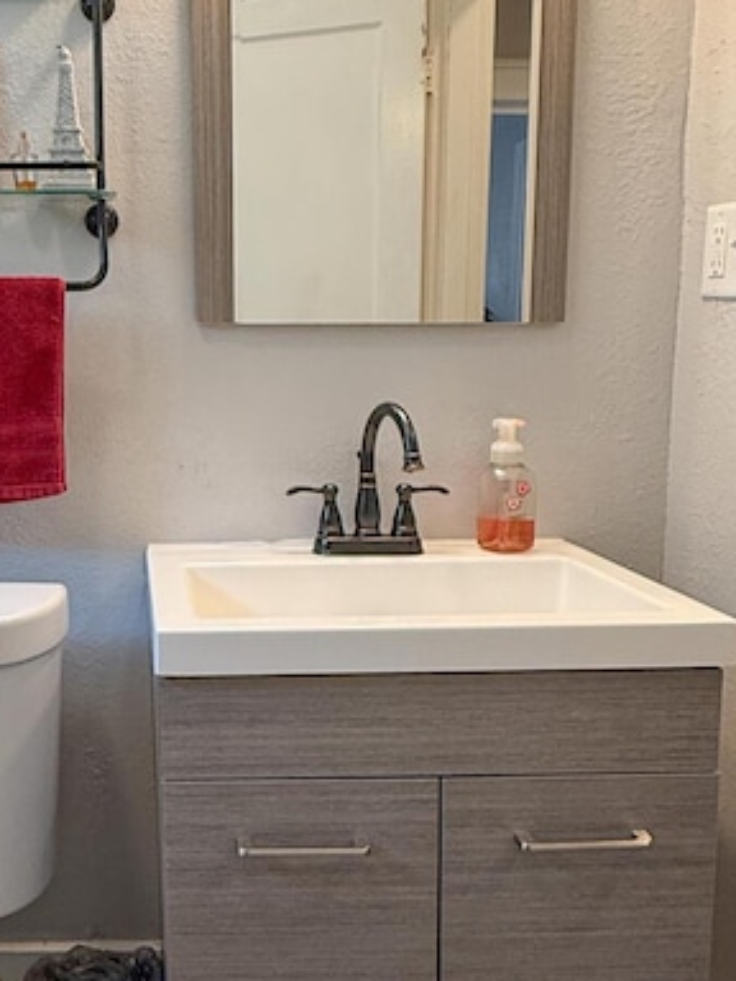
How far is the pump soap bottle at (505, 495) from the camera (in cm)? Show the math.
Edge pixels: (506, 417), (505, 555)
Physical size ≈ 19.5 cm
Size in pixels = sqrt((506 - 505)^2 + (555 - 417)^2) = 138 px
Focal length ≈ 1210 px
Distance = focal length * physical size / size in pixels = 1210 * 19.5 / 138 = 171.0 cm
